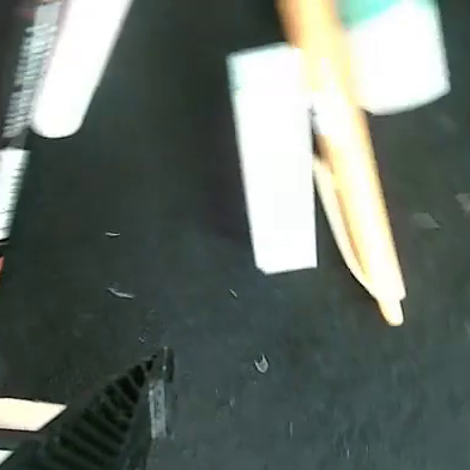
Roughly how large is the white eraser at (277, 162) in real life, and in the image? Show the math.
Actual span ≈ 7.3 cm
Edges: (263, 47), (291, 270)
Span in pixels = √((291 - 263)² + (270 - 47)²) = 225 px
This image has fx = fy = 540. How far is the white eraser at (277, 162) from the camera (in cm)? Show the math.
Distance = focal length × actual span / span in pixels = 540 × 7.3 / 225 = 17.5 cm
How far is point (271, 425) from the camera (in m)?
0.221
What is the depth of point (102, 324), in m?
0.198
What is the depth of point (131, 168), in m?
0.178
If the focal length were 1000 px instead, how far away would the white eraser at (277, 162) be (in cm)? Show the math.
Distance = focal length × actual span / span in pixels = 1000 × 7.3 / 225 = 32.4 cm
